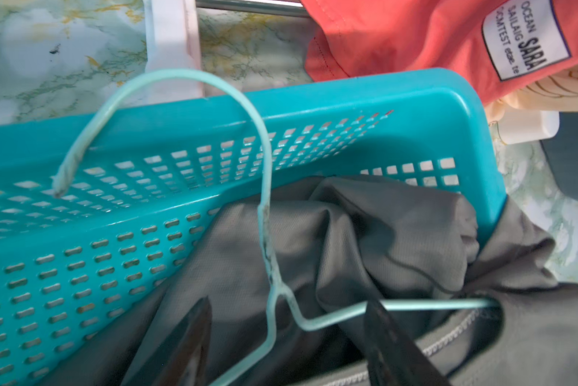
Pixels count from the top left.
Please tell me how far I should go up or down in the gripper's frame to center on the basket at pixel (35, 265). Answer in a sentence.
The up/down offset of the basket at pixel (35, 265) from the tool axis, in the end effector's frame, is 0.030 m down.
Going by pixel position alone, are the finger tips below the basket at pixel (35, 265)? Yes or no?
Yes.
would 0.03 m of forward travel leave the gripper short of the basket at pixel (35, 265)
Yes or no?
yes
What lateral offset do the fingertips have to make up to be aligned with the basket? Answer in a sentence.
The left-right offset of the basket with respect to the end effector is 0.155 m to the left.
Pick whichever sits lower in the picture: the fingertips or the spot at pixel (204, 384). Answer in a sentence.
The spot at pixel (204, 384) is lower in the picture.
